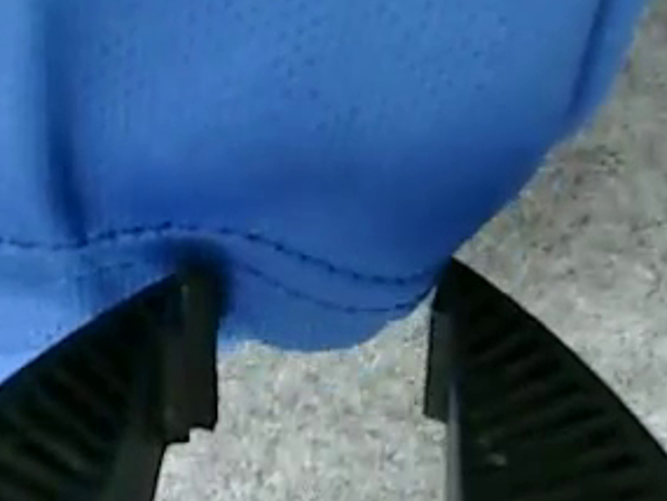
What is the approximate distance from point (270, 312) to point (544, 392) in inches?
1.70

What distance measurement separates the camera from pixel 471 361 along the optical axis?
0.371 feet

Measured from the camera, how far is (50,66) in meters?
0.117

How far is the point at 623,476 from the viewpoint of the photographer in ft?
0.313

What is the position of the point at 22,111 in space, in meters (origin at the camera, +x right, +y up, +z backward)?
(-0.036, 0.016, -0.119)

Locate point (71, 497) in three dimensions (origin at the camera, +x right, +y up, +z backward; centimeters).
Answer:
(-2.3, -2.1, -9.4)

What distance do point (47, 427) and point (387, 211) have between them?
50mm

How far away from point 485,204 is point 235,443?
0.060 meters

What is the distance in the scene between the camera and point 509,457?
0.099 m

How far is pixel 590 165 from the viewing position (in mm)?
145

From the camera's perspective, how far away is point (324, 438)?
16.8 cm

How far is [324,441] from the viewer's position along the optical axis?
168mm

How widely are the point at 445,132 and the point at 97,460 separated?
5.4 cm

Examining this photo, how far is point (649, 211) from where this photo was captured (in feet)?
0.491

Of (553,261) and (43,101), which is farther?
(553,261)

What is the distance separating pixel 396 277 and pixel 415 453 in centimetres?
4.3

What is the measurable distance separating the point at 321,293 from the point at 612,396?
4.3 cm

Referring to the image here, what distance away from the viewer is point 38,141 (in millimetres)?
122

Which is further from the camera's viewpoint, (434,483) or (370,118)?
(434,483)

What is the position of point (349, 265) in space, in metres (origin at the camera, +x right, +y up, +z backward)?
(0.002, -0.002, -0.136)
